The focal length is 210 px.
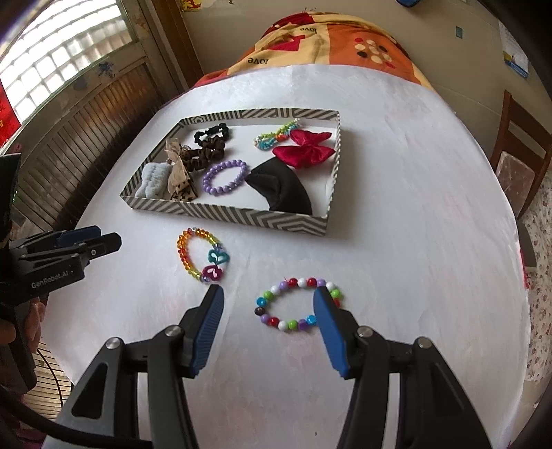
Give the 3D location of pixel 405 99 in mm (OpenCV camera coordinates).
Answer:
(292, -286, 303)

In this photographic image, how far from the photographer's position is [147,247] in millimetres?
268

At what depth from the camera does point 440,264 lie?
181mm

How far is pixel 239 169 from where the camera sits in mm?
307

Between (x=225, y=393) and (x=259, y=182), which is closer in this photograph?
(x=225, y=393)

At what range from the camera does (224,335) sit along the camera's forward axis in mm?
193

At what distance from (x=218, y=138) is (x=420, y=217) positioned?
330 millimetres

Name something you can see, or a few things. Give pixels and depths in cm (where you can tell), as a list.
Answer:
- box wall (241, 216): 23.6 cm
- round-bead bracelet (298, 304)
- rainbow bracelet (201, 256)

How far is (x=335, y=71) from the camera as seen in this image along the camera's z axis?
341mm

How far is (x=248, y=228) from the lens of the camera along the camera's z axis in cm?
25.1

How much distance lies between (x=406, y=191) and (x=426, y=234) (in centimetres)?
6.8

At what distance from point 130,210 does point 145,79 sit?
57.2 cm

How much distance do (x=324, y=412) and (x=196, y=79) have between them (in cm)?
105.9

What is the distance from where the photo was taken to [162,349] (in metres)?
0.064

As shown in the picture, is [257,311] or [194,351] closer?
[194,351]

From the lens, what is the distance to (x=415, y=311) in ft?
0.546

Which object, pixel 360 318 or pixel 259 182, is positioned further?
pixel 259 182

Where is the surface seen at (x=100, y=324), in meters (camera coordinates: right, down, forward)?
(-0.244, 0.130, 0.219)
